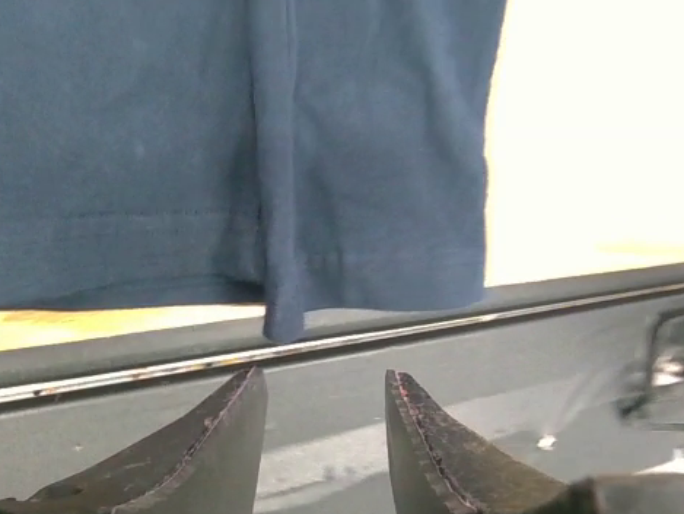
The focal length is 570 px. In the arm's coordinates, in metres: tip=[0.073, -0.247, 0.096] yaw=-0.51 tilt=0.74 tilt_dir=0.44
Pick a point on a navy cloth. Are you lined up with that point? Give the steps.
Navy cloth: at (107, 135)
Going straight down, the gripper lands at: (230, 305)
Offset right in the picture ≈ -0.037 m
Offset up in the picture ≈ 0.063 m
Picture right, in the arm's axes = (cos(yaw), sin(yaw)) = (cos(-0.51), sin(-0.51)) = (0.873, -0.488)
Picture up, in the arm's axes = (-sin(yaw), cos(yaw)) = (0.488, 0.873)
Move = offset right × picture right + offset up × picture up = -0.037 × (0.873, -0.488) + 0.063 × (0.488, 0.873) = (-0.002, 0.073) m
Target = tip + move = (0.073, -0.247) + (-0.002, 0.073) = (0.071, -0.174) m
Distance to move = √((-0.002)² + 0.073²) = 0.073 m
Lined up (within 0.02 m)? 0.073 ≥ 0.02, so no
